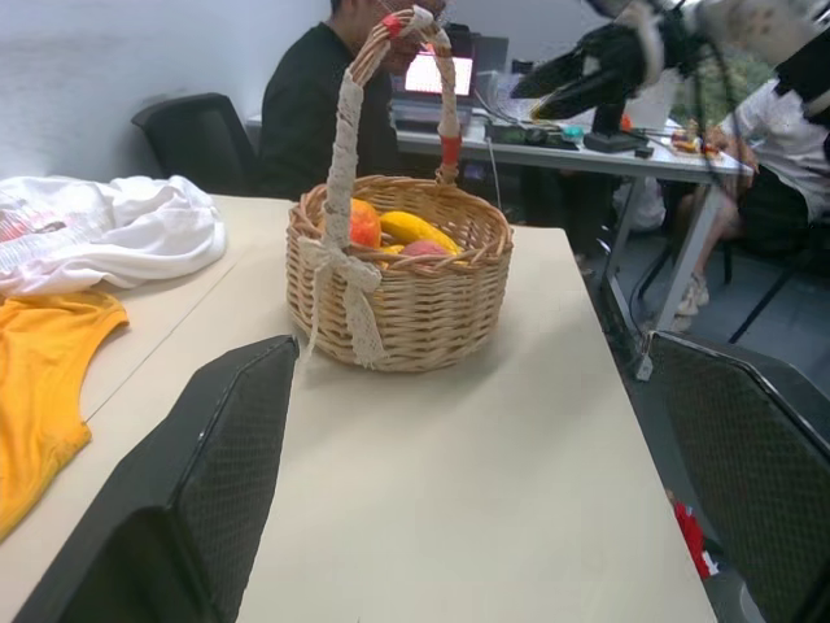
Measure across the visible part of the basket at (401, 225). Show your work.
Real size ≈ 26.4 cm
Opposite edges: (376, 368), (438, 27)
Size in the image = √((438 − 376)² + (368 − 27)²) = 347 px
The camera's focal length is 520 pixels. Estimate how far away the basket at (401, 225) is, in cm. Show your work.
Depth = focal length × real size / size in the image = 520 × 26.4 / 347 = 39.6 cm
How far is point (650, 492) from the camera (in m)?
0.344
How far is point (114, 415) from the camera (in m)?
0.373
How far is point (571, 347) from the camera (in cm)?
48.1
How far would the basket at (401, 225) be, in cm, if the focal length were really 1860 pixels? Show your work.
Depth = focal length × real size / size in the image = 1860 × 26.4 / 347 = 141.5 cm
